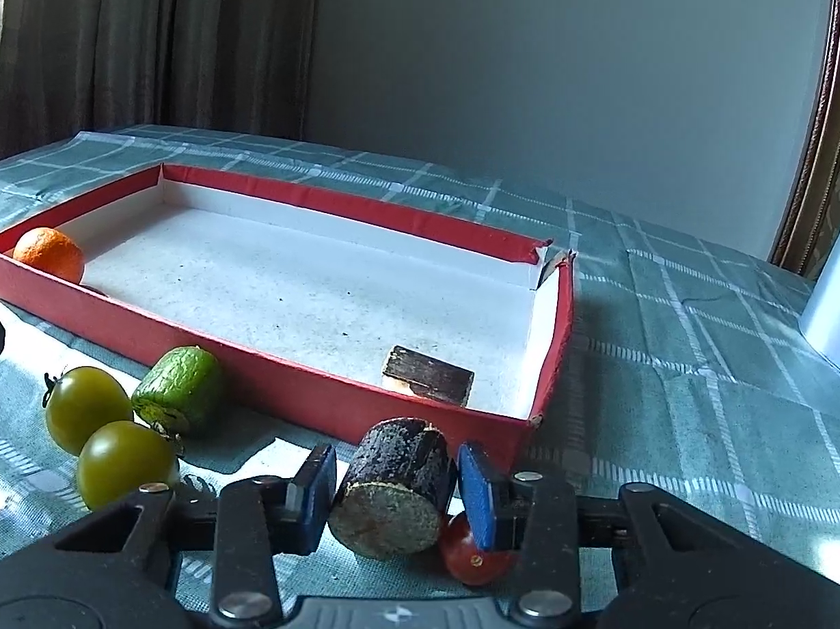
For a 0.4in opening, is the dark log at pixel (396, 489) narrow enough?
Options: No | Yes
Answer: No
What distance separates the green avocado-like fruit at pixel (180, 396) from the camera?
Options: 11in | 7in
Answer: 7in
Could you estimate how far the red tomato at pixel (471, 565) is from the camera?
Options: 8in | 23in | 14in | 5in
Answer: 5in
